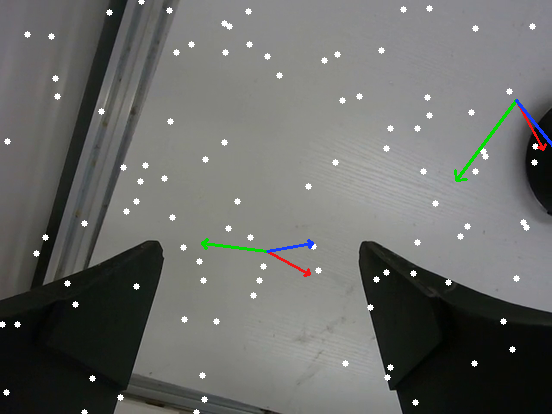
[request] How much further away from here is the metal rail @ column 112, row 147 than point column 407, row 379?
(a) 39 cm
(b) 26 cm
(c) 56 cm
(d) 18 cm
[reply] (b) 26 cm
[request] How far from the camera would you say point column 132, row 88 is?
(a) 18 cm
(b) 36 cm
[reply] (b) 36 cm
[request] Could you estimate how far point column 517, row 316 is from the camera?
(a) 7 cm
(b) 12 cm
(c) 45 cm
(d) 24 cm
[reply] (a) 7 cm
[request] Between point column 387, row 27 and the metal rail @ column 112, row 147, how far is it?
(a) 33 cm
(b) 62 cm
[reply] (a) 33 cm
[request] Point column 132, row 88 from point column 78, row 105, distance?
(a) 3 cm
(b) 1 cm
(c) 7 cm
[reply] (c) 7 cm
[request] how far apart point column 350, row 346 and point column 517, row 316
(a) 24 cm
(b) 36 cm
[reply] (b) 36 cm
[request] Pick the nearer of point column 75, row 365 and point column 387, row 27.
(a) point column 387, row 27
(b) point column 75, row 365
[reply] (b) point column 75, row 365
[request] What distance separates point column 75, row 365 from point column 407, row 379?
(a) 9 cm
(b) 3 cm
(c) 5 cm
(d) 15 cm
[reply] (a) 9 cm
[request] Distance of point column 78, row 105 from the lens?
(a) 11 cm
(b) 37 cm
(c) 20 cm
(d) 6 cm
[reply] (b) 37 cm
